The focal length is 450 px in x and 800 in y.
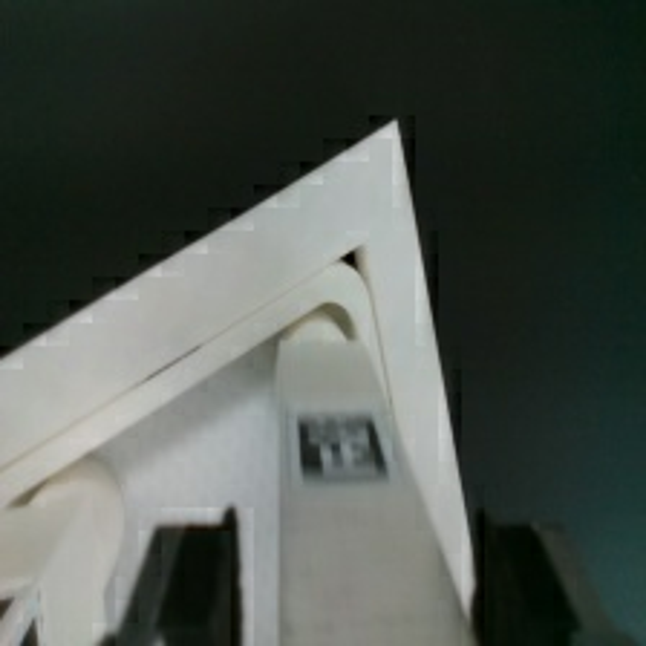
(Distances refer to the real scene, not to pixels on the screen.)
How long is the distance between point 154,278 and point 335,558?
0.108m

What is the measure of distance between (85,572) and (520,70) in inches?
8.08

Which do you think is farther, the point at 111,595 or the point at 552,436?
the point at 552,436

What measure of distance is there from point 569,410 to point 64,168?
22.9cm

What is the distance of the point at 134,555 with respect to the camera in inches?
7.67

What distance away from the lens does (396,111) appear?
19.6cm

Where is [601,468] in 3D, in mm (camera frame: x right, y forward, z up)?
(132, 221, -41)

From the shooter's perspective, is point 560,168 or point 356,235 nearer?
point 356,235

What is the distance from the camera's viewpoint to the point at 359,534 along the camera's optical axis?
77mm

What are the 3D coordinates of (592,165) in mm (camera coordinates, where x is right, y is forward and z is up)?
(121, 209, 39)

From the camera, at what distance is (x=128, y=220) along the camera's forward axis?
186 millimetres

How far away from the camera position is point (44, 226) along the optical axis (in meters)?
0.182

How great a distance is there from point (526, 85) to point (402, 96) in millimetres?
56

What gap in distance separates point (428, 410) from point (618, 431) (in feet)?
0.363

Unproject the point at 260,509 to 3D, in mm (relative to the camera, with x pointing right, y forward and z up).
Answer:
(-29, 201, -47)

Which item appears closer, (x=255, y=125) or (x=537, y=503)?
(x=255, y=125)

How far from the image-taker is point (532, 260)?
0.209m

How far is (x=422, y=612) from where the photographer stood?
0.253 feet

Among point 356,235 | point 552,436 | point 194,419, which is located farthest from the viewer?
point 552,436

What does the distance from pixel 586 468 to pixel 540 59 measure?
0.364 ft

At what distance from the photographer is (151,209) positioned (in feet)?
0.613

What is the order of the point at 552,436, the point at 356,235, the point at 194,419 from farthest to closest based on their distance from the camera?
the point at 552,436 → the point at 194,419 → the point at 356,235

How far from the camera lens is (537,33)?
20.1 cm
